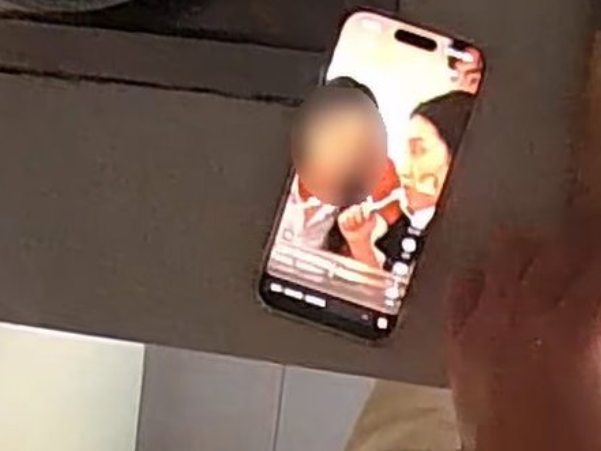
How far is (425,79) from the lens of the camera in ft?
1.448

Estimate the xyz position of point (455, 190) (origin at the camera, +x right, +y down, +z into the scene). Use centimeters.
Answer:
(7.3, -1.7, 44.9)

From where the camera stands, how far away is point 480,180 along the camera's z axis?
0.448 meters

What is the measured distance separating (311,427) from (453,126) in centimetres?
95.1

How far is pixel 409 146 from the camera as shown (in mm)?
445

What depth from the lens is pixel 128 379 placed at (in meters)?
1.201

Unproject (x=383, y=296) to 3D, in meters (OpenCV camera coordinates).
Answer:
(0.040, 0.034, 0.456)

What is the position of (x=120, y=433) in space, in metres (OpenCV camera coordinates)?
(-0.222, 0.258, 1.191)

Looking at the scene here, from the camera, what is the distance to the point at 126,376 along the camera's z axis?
119.3 cm

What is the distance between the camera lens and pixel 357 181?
44.8cm

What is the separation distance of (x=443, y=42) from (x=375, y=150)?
0.058 meters

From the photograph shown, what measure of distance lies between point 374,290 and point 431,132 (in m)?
0.080

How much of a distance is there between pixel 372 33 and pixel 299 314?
0.138 metres

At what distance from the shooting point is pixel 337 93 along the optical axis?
443mm

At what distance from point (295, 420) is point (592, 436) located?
99.1cm

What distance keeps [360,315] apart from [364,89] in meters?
0.108

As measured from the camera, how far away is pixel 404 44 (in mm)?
440

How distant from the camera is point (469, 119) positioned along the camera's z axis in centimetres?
44.4
